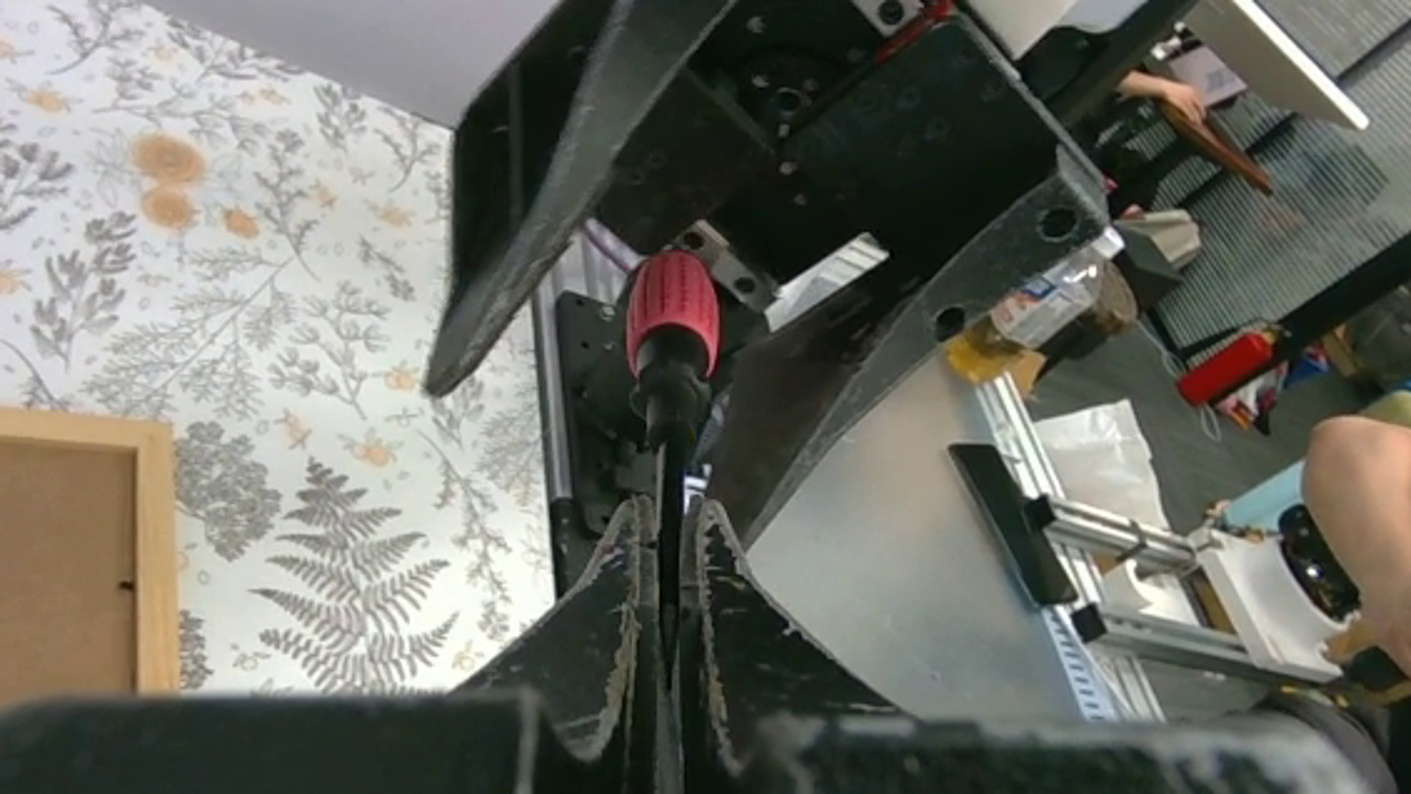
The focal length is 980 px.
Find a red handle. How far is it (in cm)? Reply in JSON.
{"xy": [673, 295], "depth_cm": 21.2}
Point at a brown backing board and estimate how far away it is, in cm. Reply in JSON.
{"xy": [23, 525], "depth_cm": 39.8}
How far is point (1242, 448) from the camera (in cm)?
404.3
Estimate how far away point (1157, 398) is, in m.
3.776
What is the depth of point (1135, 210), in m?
3.851
